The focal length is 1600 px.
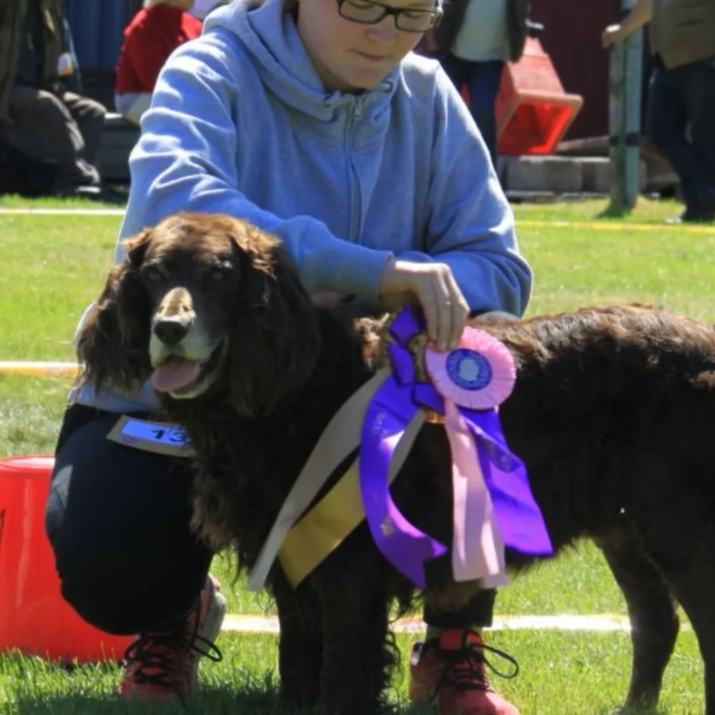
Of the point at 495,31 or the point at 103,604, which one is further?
the point at 495,31

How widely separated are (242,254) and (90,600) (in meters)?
0.94

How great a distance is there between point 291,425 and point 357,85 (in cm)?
83

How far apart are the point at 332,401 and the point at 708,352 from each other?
0.81 m

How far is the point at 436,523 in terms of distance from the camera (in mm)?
3291

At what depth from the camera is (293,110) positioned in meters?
3.60

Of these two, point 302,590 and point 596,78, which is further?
point 596,78

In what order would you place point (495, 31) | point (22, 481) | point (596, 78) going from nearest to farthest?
point (22, 481) < point (495, 31) < point (596, 78)

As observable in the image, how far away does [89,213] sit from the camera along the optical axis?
12344 millimetres

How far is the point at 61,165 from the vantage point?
549 inches

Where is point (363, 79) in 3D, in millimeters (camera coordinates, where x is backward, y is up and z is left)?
(-3547, 616, -13)

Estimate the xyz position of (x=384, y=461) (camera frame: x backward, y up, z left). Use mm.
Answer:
(-3162, -205, -53)

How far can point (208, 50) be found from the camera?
3.57 m

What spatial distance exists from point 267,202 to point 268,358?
0.66m

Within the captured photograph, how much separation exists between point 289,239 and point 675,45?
9840mm

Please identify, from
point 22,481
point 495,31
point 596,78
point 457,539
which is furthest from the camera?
point 596,78

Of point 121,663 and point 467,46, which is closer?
point 121,663

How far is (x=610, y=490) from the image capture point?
11.2 feet

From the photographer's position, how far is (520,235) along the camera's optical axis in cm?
1150

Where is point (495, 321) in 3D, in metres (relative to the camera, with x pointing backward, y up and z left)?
(-3.45, 0.08, -0.30)

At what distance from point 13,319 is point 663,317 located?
5018 millimetres

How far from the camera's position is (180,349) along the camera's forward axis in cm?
291

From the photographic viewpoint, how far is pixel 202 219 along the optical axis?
310cm
